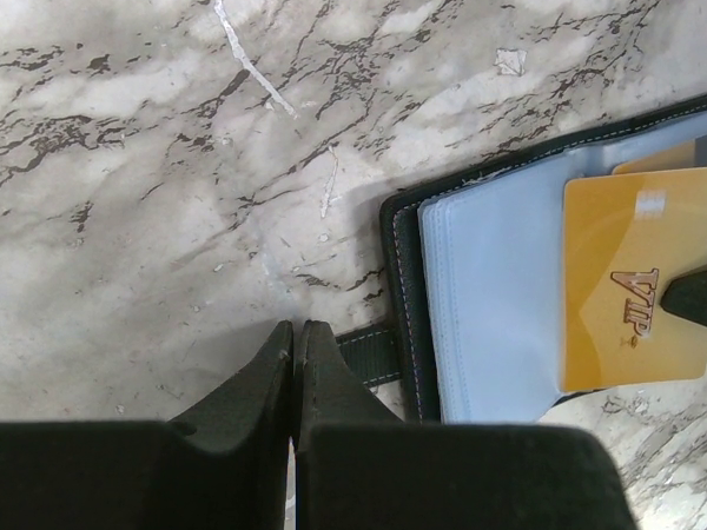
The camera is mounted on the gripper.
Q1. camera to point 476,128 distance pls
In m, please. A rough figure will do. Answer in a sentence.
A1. Point 476,128 has a depth from the camera of 0.16 metres.

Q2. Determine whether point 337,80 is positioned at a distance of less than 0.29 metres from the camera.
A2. Yep.

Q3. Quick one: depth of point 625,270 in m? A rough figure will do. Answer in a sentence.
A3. Point 625,270 sits 0.18 metres from the camera.

